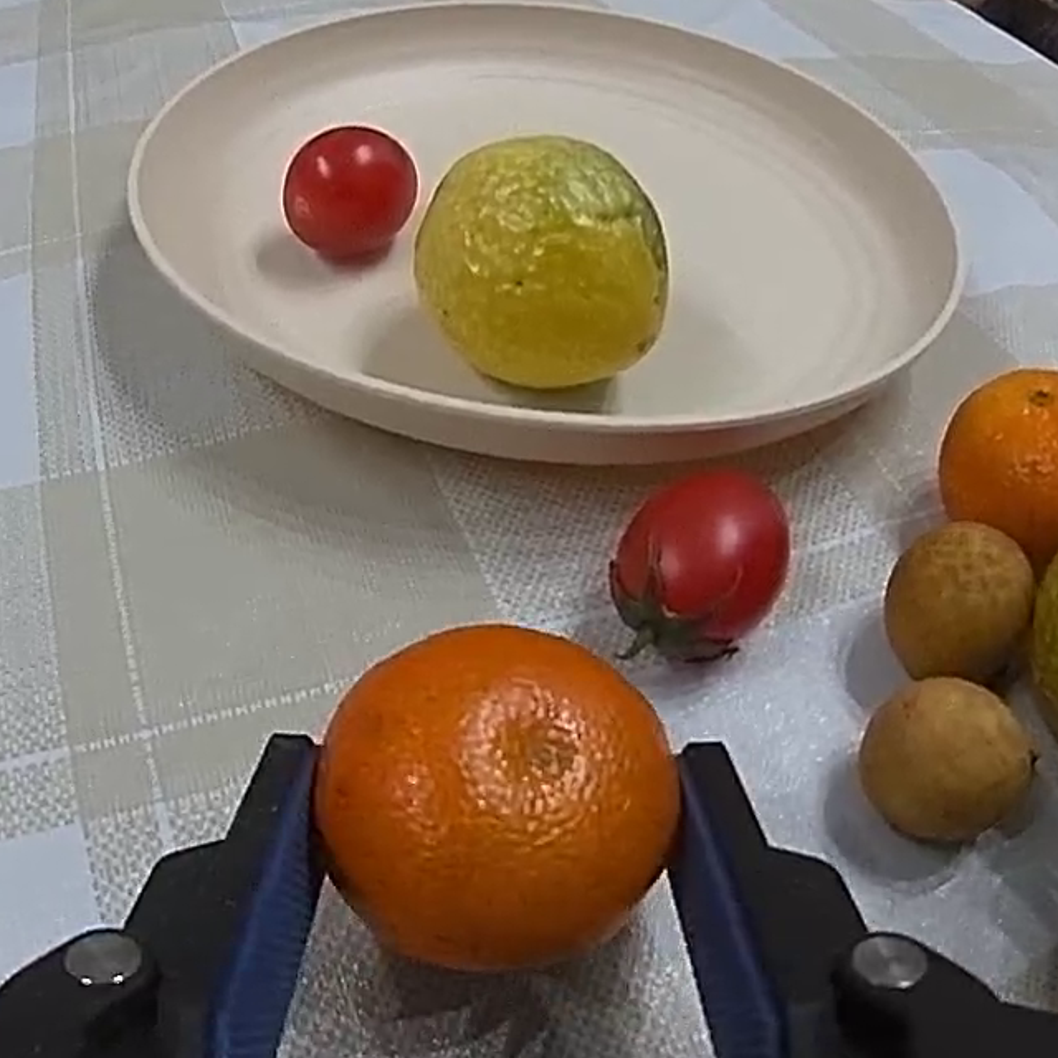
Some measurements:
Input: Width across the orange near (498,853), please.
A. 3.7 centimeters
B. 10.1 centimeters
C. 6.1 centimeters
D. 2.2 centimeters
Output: A. 3.7 centimeters
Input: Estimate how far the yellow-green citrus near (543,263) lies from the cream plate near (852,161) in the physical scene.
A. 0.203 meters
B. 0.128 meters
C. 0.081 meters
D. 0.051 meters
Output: B. 0.128 meters
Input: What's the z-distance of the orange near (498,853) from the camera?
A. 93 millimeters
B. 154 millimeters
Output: A. 93 millimeters
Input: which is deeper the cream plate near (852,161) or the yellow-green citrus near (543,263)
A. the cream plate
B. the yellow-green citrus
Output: A. the cream plate
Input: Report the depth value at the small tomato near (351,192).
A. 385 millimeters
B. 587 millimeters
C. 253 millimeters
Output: C. 253 millimeters
